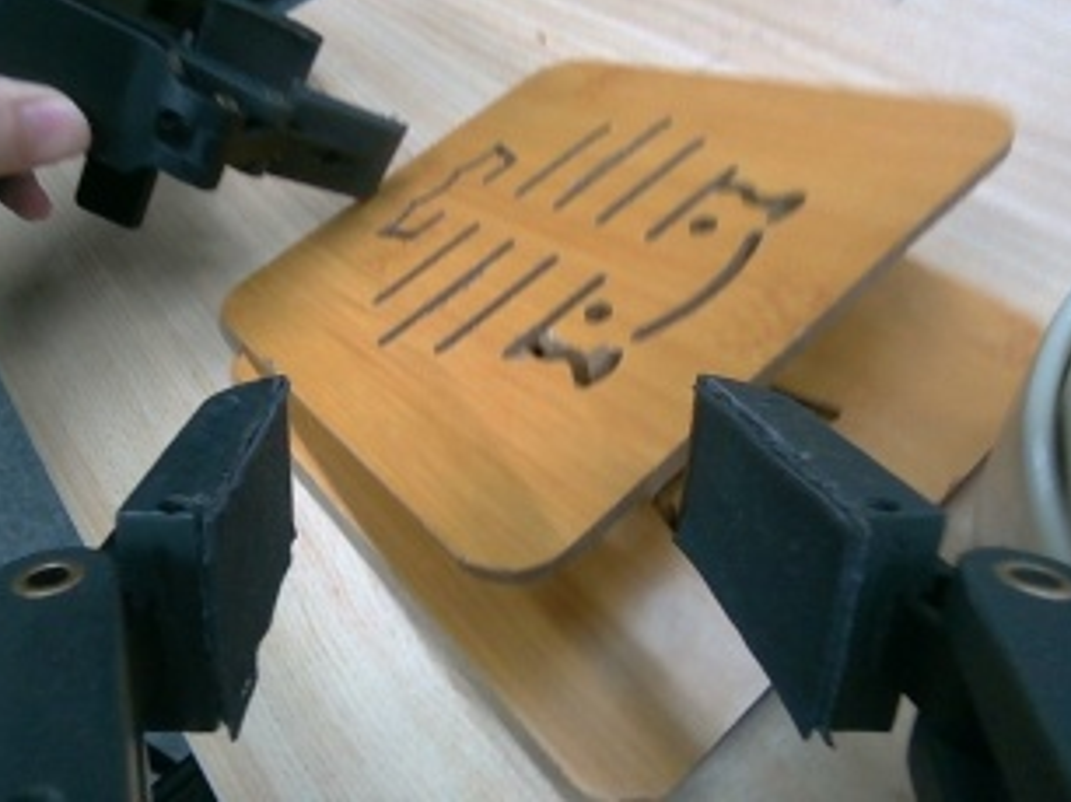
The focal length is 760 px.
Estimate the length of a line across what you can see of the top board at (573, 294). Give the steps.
True size ≈ 15.3 cm
Edge pixels: (319, 481), (850, 92)
Size in pixels = sqrt((850 - 319)^2 + (481 - 92)^2) = 658 px
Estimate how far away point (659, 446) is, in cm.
12.6
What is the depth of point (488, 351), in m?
0.159
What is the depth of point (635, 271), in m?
0.158
